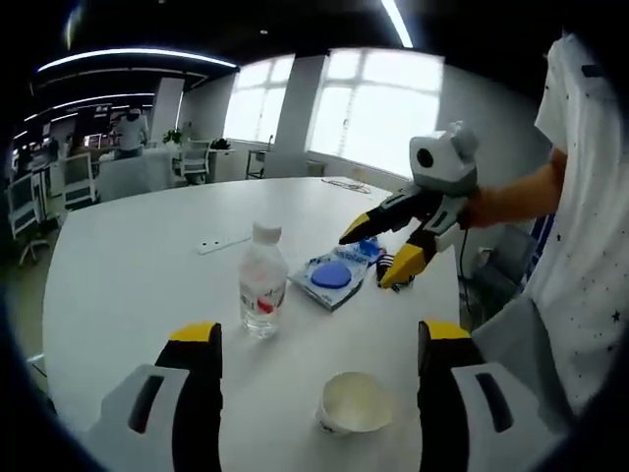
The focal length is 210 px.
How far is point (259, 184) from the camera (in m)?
1.116
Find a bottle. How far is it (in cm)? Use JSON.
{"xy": [260, 293], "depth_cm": 22.7}
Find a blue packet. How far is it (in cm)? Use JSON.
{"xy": [332, 278], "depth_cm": 43.3}
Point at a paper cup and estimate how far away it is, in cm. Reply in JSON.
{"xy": [355, 402], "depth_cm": 15.5}
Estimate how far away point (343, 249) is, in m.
0.553
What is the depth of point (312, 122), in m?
2.716
